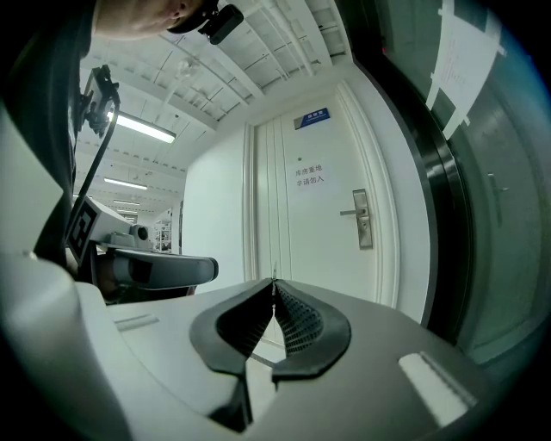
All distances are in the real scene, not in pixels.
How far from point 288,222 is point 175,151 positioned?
3.11 m

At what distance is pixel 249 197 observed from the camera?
1.09m

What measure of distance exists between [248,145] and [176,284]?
1337 millimetres

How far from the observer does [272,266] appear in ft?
3.10

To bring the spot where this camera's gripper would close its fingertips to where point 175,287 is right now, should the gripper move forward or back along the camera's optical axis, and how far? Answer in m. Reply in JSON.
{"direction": "back", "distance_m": 0.021}

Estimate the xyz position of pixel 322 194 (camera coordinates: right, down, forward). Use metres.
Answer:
(0.299, -0.145, 0.793)

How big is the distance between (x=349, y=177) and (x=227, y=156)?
127.2 cm

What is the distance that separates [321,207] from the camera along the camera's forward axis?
78.9cm

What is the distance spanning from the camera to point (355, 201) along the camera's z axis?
67.8 centimetres

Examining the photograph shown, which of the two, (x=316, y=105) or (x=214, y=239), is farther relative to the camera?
(x=214, y=239)

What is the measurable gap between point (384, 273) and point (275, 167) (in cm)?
102.0

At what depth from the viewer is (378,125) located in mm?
579

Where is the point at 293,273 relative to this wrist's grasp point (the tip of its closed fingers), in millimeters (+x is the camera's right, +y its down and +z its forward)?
(130, 334, 741)

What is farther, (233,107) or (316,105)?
(233,107)

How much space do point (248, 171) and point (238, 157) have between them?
0.26 m

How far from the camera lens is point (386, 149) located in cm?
56.1

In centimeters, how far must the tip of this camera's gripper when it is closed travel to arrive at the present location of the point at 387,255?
71.9

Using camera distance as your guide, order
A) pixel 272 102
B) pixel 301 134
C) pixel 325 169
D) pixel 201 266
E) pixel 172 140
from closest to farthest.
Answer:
pixel 201 266, pixel 325 169, pixel 301 134, pixel 272 102, pixel 172 140

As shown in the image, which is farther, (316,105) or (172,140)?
(172,140)

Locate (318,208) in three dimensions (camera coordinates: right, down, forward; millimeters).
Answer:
(276, -57, 798)

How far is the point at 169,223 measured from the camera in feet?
13.41

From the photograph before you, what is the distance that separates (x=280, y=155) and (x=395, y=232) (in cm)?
94.1

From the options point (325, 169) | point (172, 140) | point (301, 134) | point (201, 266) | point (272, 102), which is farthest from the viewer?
point (172, 140)

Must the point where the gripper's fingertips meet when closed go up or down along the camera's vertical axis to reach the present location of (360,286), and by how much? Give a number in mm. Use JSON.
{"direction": "down", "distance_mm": 338}

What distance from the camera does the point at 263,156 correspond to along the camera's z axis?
3.633ft

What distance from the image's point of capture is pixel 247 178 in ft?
3.69

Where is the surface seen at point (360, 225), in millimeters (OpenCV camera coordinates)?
(471, 45, 647)
